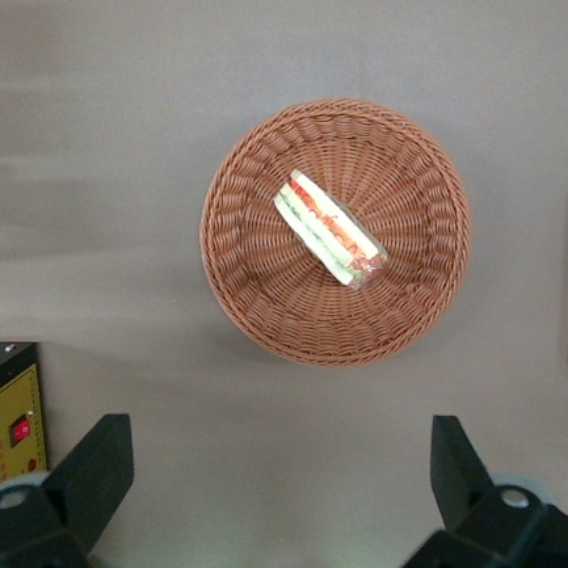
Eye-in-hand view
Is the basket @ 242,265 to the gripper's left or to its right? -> left
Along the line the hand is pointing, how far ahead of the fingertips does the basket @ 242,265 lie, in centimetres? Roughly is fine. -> approx. 43 cm
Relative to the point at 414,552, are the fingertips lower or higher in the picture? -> higher
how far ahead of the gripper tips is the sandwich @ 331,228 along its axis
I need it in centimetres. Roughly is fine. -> approx. 35 cm
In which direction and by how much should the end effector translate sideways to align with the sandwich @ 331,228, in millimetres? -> right 22 mm
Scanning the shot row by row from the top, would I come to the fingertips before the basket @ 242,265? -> no
